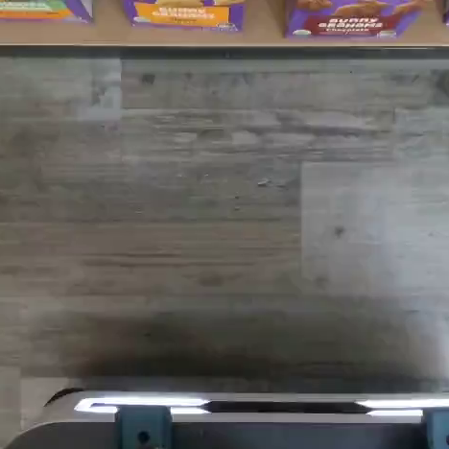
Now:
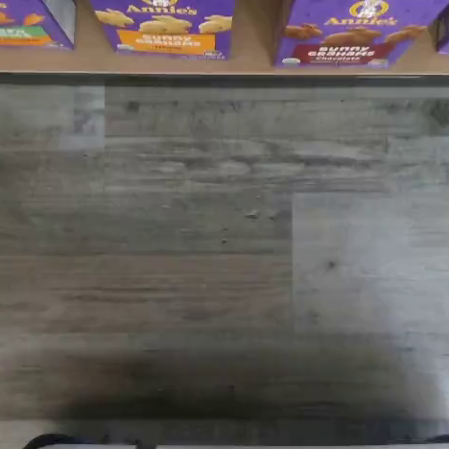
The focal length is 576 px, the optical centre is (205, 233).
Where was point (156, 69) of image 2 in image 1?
[171, 41]
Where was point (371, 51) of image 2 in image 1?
[380, 22]
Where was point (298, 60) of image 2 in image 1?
[309, 32]
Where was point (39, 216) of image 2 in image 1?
[59, 184]
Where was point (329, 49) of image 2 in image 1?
[339, 21]
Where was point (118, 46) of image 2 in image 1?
[135, 19]
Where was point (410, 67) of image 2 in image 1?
[417, 38]
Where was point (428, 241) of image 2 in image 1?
[433, 208]
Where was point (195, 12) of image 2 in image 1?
out of view
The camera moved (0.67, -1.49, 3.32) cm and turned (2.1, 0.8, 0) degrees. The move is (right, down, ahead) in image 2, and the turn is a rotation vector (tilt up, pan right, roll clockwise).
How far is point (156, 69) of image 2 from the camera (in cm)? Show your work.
In image 1: (171, 41)
Lens distortion: small
Without the rotation = (171, 41) rotated by (-2.1, -0.8, 0) degrees = (163, 64)
Disparity in x = 163 − 156 = 7 px, too small to triangulate
Depth ≈ 70.2 cm
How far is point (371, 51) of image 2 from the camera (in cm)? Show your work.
In image 1: (380, 22)
Lens distortion: small
Without the rotation = (380, 22) rotated by (-2.1, -0.8, 0) degrees = (369, 46)
Disparity in y = 46 − 51 = -5 px, too small to triangulate
Depth ≈ 63.6 cm
